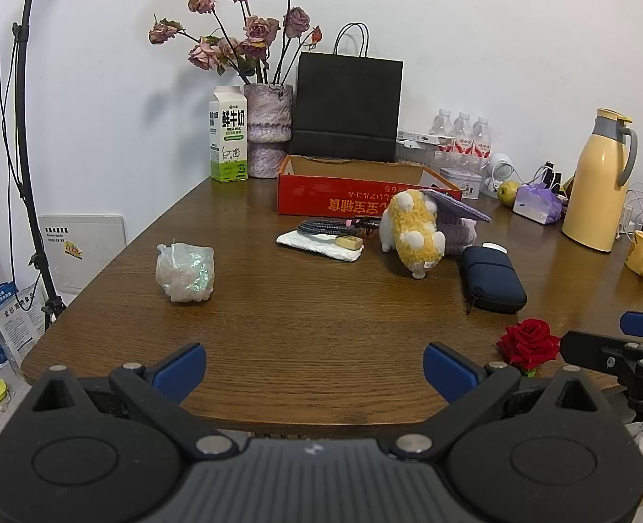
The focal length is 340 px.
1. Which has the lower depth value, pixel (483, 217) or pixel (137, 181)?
Pixel (483, 217)
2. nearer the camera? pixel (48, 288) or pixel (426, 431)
Pixel (426, 431)
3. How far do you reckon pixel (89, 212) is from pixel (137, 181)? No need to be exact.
251 millimeters
